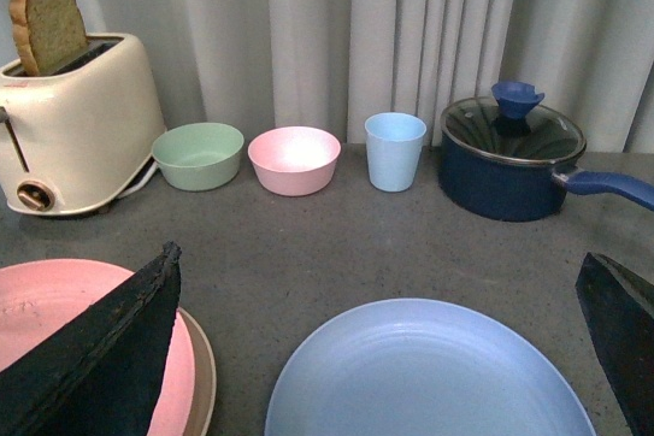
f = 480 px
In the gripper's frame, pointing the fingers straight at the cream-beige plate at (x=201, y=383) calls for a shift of 0.11 metres to the left and 0.25 metres down.
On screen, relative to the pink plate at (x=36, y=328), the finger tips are higher.
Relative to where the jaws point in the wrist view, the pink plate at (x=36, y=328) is 0.25 metres down.
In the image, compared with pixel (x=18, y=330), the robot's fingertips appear higher.
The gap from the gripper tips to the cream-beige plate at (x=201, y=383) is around 0.30 metres.
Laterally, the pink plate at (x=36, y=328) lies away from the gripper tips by 0.26 metres to the left.
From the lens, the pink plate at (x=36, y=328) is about 0.40 metres away.
